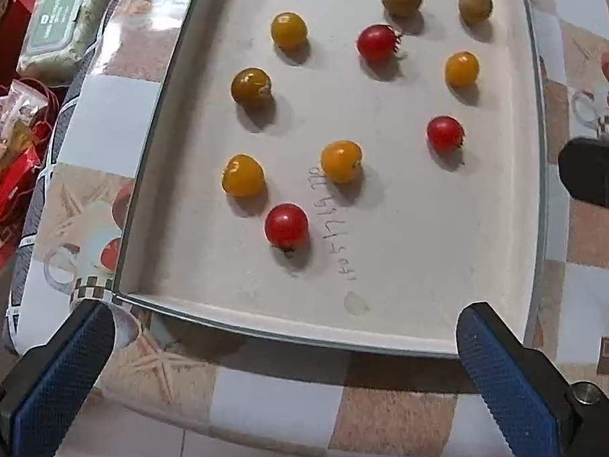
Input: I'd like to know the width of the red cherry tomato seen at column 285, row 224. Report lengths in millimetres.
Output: 22
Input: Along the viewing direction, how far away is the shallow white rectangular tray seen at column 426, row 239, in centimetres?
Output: 21.5
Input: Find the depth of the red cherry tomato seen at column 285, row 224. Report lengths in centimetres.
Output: 20.1
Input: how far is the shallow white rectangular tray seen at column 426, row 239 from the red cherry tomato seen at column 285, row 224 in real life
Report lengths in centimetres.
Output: 7.9
